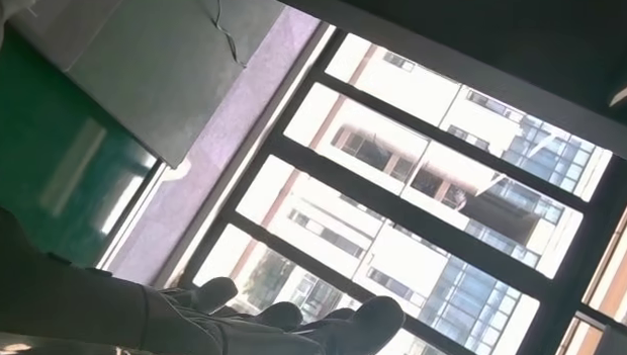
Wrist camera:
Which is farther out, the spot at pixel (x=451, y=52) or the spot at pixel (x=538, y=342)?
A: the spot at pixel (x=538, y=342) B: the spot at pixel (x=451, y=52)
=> A
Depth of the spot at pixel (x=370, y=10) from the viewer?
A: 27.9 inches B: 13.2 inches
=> B
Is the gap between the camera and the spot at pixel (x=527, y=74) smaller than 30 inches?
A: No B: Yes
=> B
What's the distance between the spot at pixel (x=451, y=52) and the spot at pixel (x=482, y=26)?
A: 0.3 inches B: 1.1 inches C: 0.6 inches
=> B
